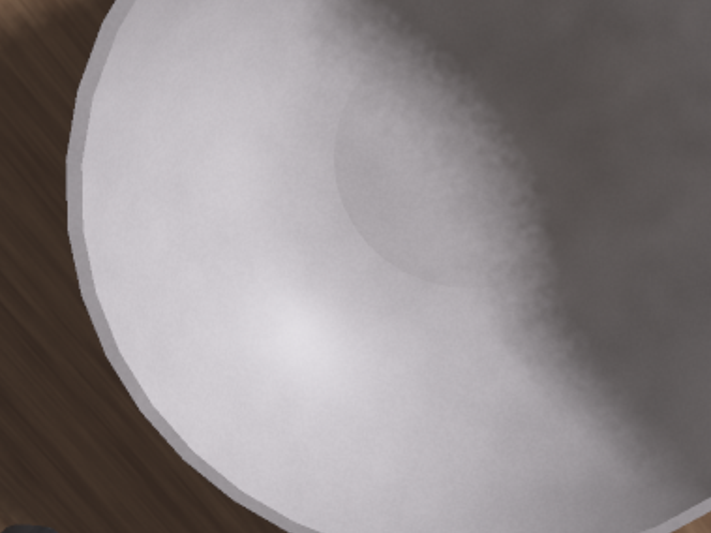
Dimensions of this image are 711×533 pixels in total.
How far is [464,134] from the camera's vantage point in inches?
9.82

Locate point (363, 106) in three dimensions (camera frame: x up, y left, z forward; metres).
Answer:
(0.036, -0.002, 0.248)

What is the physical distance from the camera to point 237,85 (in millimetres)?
238

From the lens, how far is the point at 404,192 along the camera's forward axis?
25.6 centimetres

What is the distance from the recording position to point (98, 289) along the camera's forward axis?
0.221 m

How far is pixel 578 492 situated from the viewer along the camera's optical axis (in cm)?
24.9

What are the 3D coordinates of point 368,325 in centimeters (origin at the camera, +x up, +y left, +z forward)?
(-1.4, -0.3, 26.6)

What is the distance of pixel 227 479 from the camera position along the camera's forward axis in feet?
0.772

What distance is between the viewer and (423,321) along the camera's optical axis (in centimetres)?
26.7

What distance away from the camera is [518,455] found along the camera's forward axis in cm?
25.8
